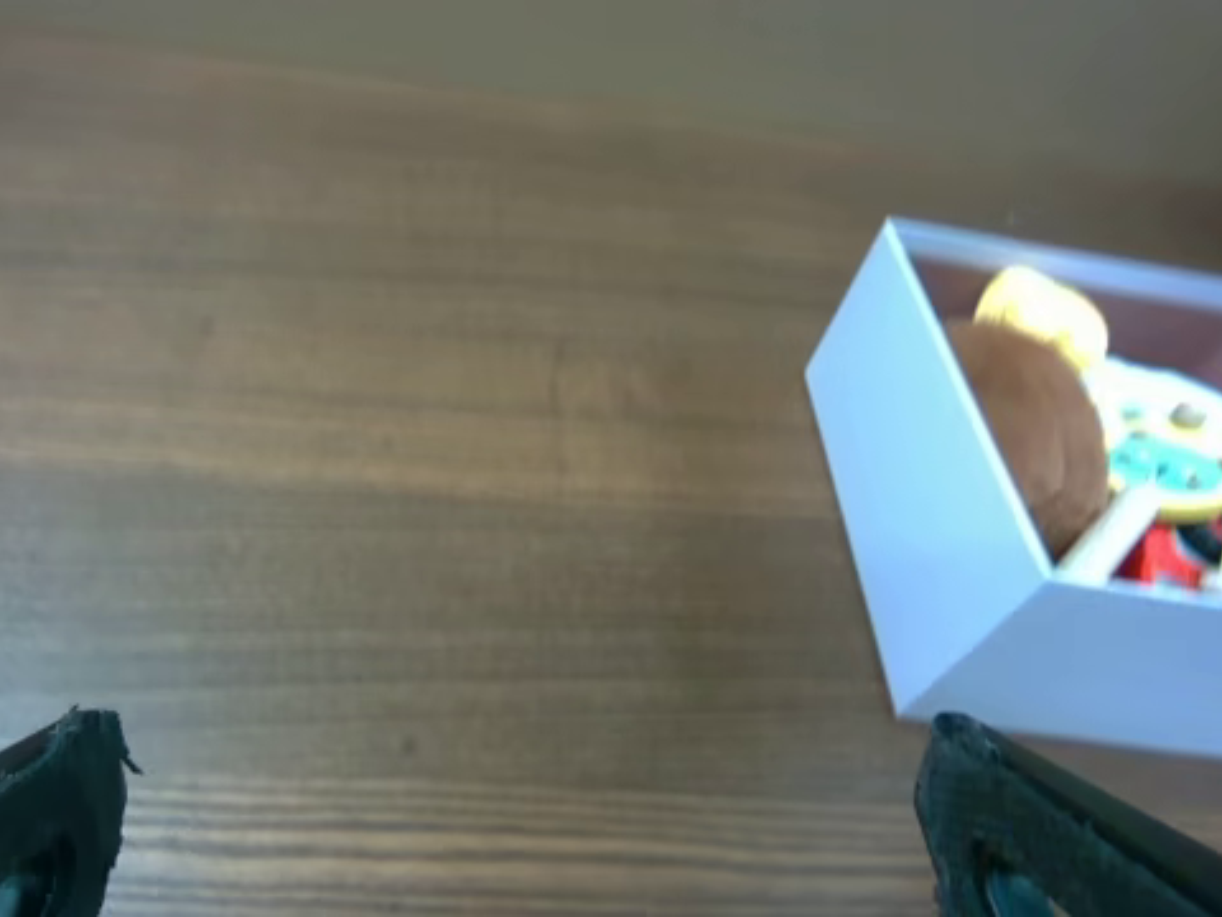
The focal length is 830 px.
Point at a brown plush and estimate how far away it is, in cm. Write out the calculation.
Location: (1019, 373)
Edge pixels: (997, 326), (1091, 521)
Span in pixels = √((1091 - 997)² + (521 - 326)²) = 216 px
Physical span ≈ 8.1 cm
Depth = focal length × physical span / span in pixels = 830 × 8.1 / 216 = 31.1 cm
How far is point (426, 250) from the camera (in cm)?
44.7
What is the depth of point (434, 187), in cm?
48.9
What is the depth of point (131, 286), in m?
0.39
